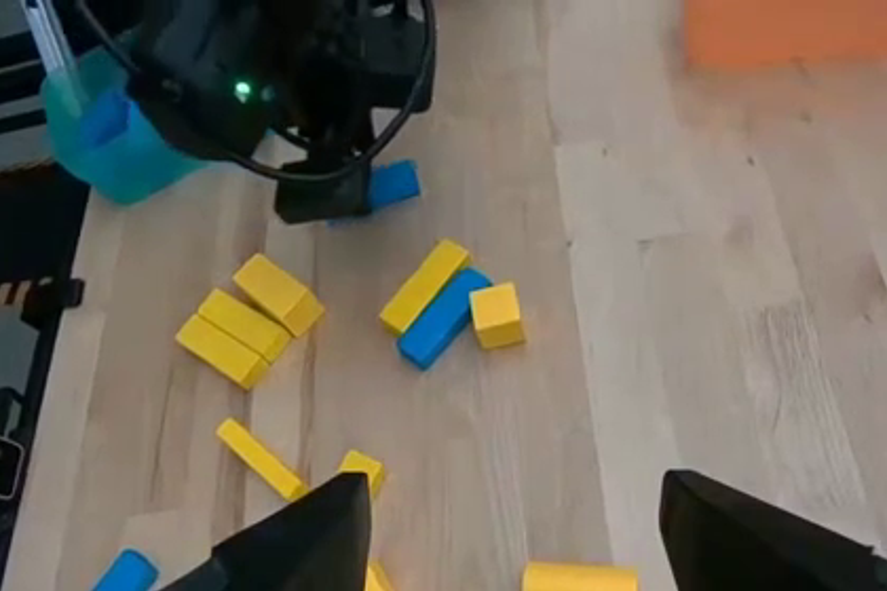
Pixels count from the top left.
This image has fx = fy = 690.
From the fingertips, the distance to the short yellow block @ (x=210, y=345) comes to 43 cm.
The straight-line distance between the gripper tips and the blue block @ (x=444, y=317) is 36 cm.
